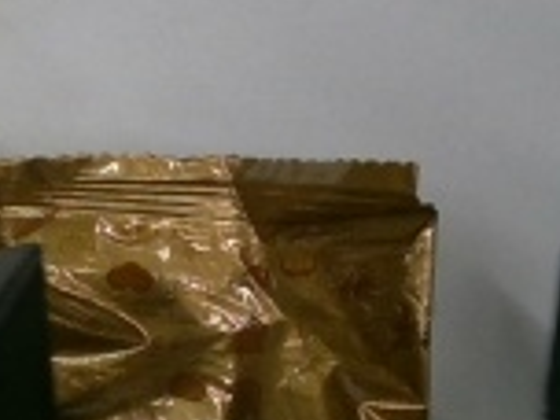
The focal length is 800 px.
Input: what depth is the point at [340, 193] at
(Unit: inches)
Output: about 3.3 inches
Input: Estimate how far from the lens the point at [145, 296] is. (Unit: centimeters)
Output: about 8.3 centimeters
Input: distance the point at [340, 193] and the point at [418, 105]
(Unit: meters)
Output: about 0.050 meters
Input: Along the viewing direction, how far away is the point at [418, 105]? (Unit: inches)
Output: about 5.1 inches
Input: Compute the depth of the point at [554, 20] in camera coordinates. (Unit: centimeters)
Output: about 13.2 centimeters
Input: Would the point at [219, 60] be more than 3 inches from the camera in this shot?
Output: yes
